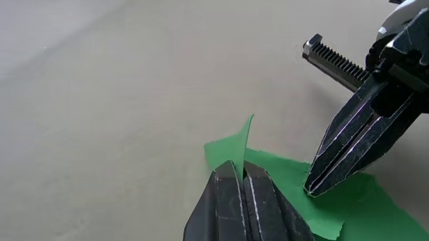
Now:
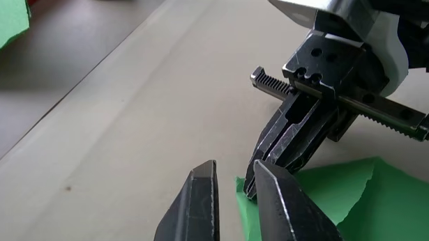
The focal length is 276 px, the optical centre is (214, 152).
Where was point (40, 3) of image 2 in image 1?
out of view
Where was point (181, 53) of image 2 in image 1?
out of view
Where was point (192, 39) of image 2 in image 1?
out of view
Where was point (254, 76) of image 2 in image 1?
moved
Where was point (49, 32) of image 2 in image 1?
out of view
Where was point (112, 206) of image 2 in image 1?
[53, 137]
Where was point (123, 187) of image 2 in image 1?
[74, 116]
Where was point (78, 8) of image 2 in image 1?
out of view
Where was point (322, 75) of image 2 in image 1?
moved
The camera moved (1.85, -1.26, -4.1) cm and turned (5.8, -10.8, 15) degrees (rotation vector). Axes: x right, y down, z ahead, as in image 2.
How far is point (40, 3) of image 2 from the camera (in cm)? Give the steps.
In image 1: out of view, so can't triangulate
Depth ~ 31.6 cm
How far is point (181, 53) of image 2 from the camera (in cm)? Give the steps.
In image 1: out of view, so can't triangulate
Depth ~ 27.5 cm
